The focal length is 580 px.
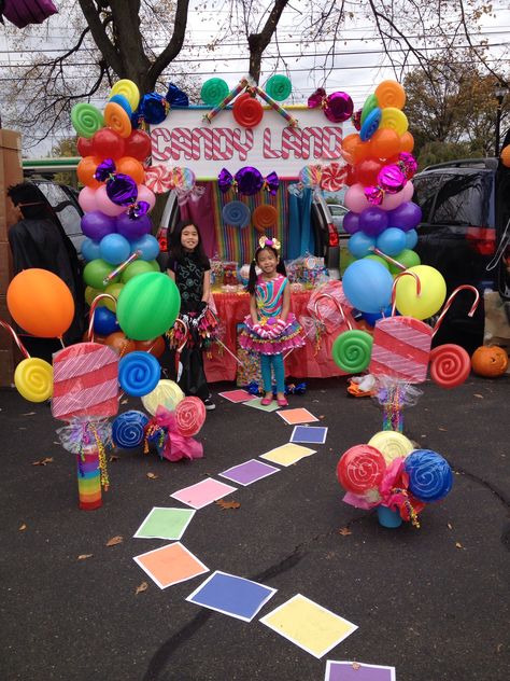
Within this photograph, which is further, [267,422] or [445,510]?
[267,422]

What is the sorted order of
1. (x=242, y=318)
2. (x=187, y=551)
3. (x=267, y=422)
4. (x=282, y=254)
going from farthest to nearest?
(x=282, y=254) > (x=242, y=318) > (x=267, y=422) > (x=187, y=551)

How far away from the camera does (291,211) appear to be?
21.6 ft

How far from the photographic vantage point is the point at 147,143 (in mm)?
5320

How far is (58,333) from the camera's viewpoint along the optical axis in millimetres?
3250

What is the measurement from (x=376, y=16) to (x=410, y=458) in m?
9.03

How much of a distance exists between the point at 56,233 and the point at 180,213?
1.37 metres

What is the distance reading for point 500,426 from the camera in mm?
4602

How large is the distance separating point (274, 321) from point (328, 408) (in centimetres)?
91

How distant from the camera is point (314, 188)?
18.3 ft

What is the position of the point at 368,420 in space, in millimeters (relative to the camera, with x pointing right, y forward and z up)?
(944, 4809, -667)

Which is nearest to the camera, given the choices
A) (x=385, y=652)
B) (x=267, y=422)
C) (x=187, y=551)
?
(x=385, y=652)

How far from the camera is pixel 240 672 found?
2.15 m

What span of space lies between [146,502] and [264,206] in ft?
12.8

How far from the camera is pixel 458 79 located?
9.59m

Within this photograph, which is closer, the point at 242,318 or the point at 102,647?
the point at 102,647

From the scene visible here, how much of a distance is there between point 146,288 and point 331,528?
1.66m

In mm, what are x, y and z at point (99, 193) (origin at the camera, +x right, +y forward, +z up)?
(-1390, 5168, 1313)

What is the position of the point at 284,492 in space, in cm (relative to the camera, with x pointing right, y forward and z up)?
(18, 357, -94)

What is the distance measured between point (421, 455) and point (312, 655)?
1.09 meters

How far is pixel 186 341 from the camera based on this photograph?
5.05 m

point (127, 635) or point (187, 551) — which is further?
point (187, 551)

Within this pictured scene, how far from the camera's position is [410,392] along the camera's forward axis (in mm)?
3305
